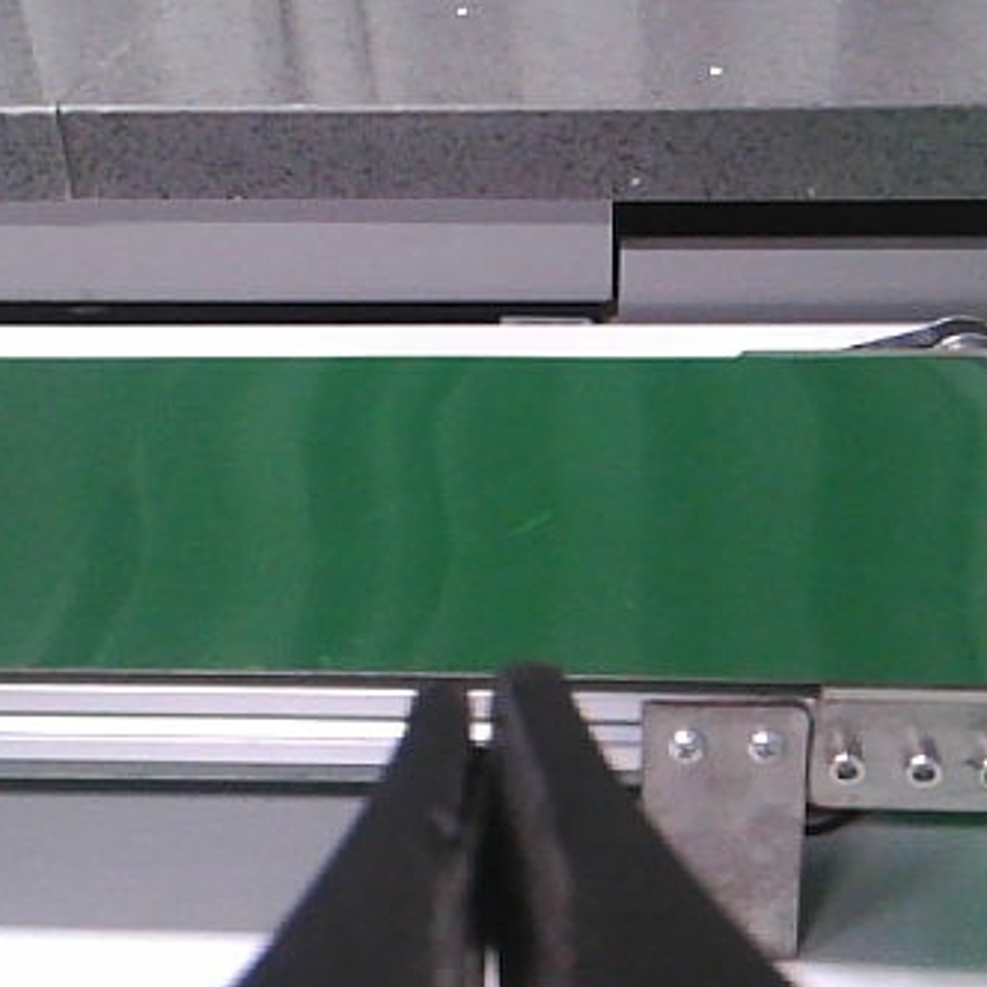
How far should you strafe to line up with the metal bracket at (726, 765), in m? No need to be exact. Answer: 0.05 m right.
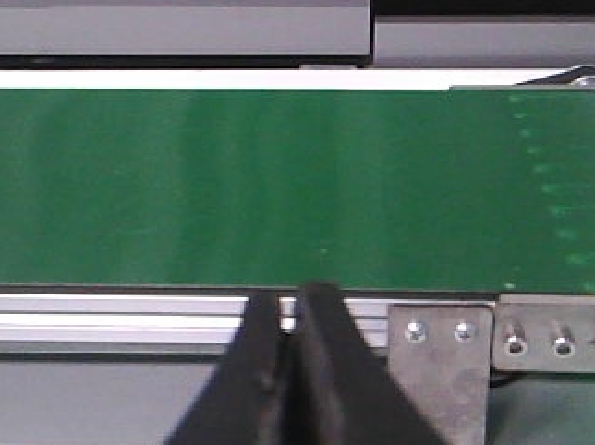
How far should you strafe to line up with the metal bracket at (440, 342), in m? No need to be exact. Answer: 0.05 m right.
